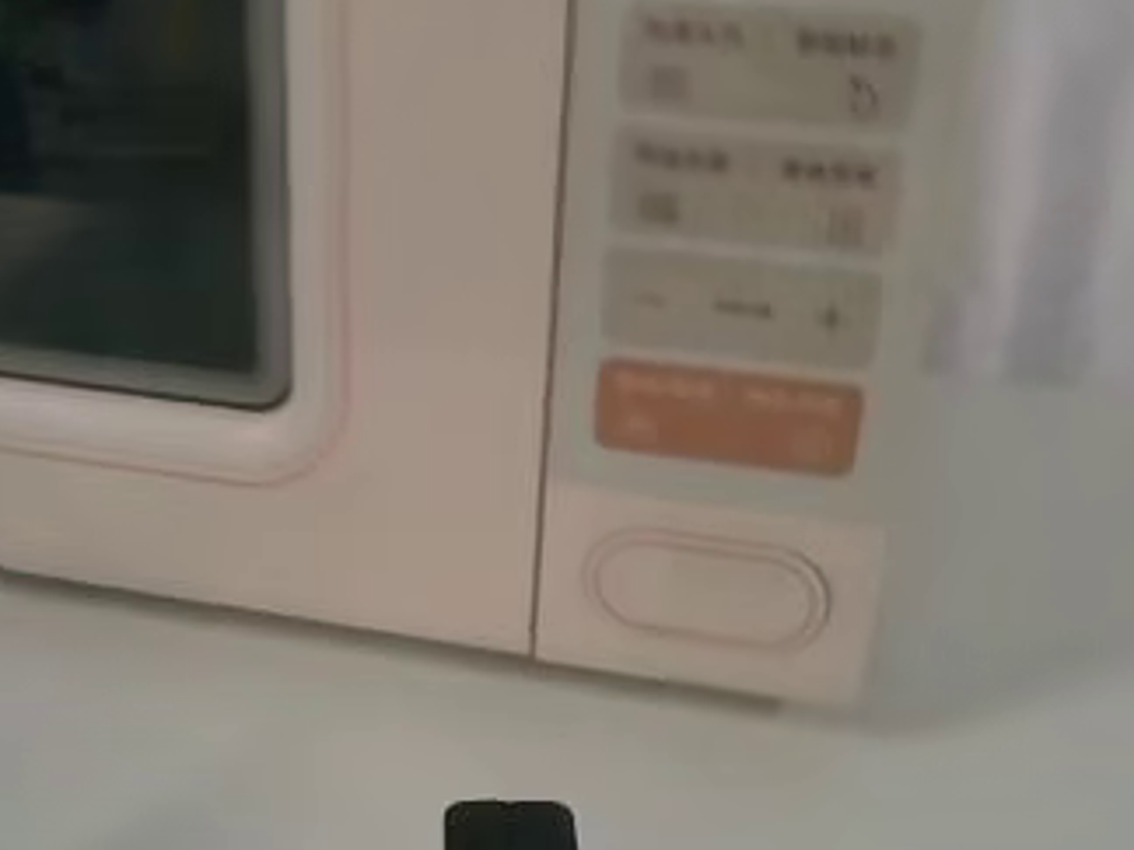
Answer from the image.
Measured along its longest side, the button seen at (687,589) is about 5.6 cm.
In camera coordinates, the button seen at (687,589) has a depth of 32.7 cm.
